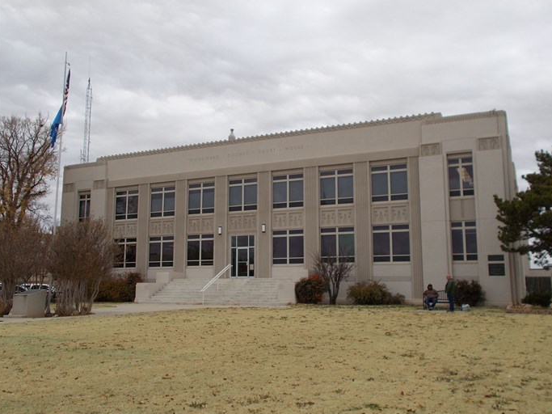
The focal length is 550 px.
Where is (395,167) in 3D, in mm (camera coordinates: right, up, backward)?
(6580, 2156, -30456)

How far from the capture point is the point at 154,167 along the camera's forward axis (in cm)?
3806

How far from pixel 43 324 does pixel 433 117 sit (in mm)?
21423

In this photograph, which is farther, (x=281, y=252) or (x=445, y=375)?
(x=281, y=252)

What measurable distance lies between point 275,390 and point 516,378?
12.4ft

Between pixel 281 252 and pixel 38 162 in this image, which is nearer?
pixel 281 252

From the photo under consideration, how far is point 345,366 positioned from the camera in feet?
32.6

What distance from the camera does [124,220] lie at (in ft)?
127

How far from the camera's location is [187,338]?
13851 millimetres

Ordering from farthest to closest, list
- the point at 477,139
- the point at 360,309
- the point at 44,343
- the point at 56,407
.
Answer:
the point at 477,139 > the point at 360,309 > the point at 44,343 > the point at 56,407

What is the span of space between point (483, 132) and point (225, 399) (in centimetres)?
2393

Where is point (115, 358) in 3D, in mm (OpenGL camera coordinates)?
(-3329, -3136, -11488)

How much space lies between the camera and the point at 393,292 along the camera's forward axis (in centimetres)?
2913

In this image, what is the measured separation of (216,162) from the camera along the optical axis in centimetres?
3582

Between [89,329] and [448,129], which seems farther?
[448,129]

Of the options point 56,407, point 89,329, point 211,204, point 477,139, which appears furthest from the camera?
point 211,204

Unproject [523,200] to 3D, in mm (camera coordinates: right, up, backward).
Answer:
(10146, 282, -22697)

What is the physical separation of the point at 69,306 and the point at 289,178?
50.5 ft

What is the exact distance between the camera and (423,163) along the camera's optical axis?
2923 centimetres

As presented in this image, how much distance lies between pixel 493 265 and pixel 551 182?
232 inches

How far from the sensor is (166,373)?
32.5 ft

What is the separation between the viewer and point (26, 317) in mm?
21811

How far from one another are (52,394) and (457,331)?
9.89 metres
